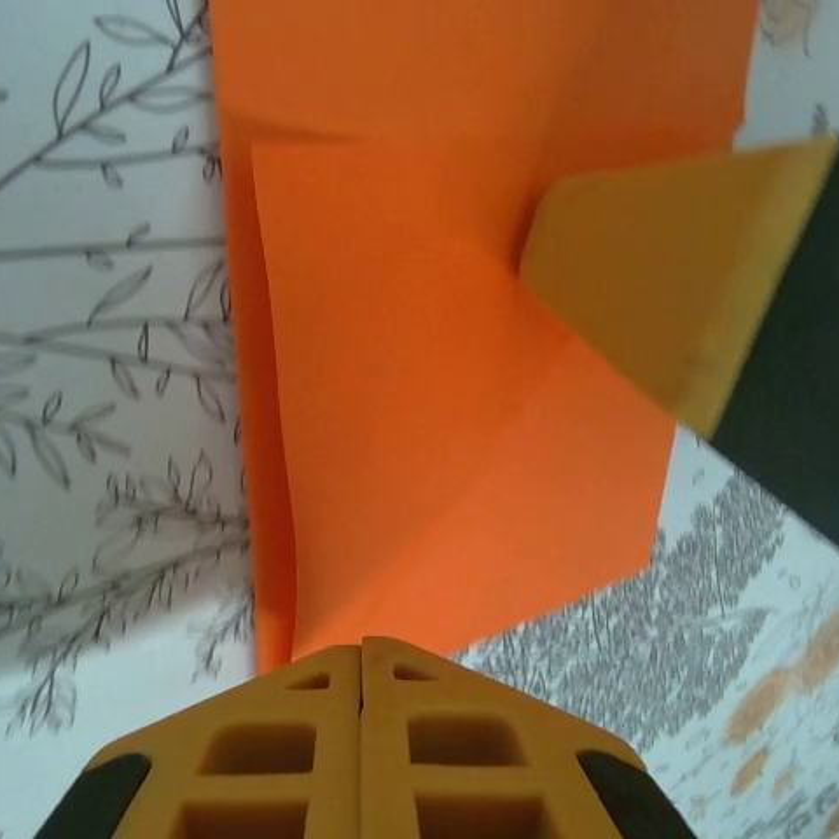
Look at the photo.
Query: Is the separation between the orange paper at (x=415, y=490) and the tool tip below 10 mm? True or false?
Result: False.
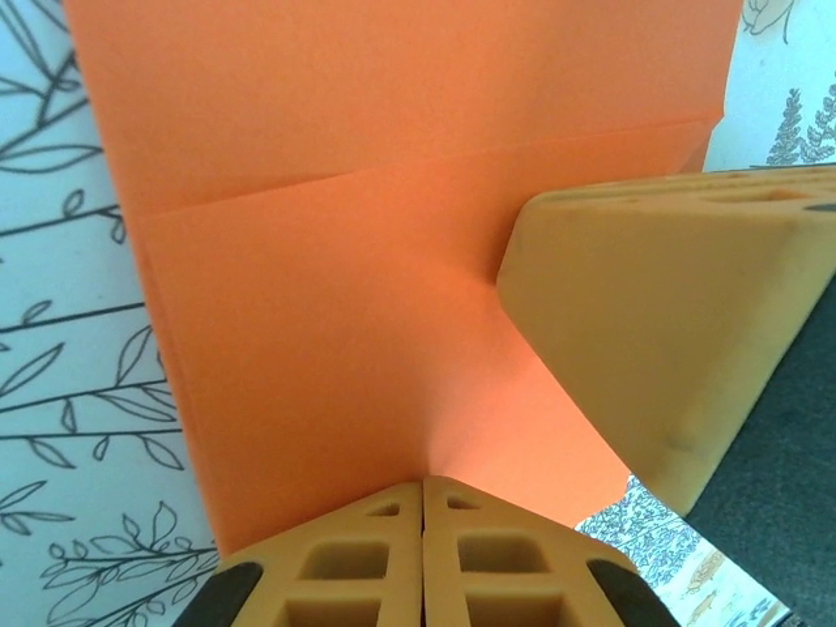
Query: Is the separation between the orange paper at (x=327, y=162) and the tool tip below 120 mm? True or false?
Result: True.
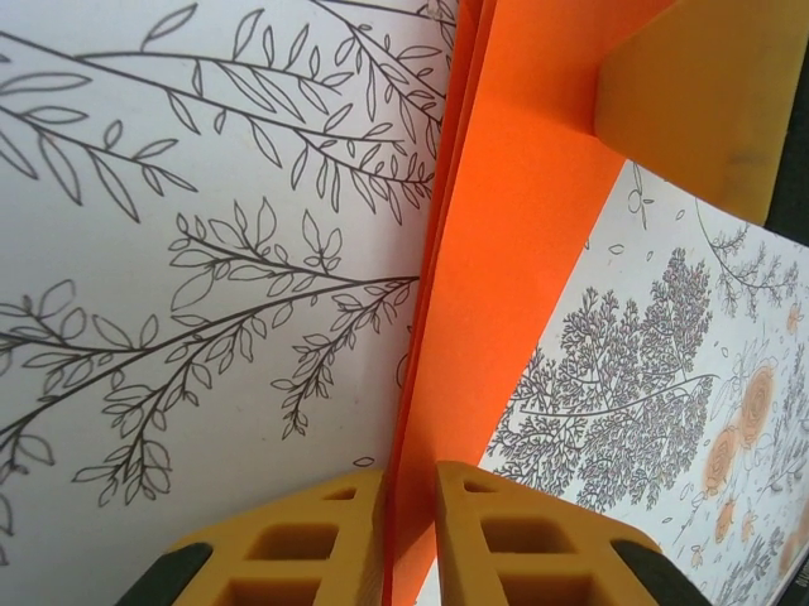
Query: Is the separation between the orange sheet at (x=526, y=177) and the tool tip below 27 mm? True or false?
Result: False.
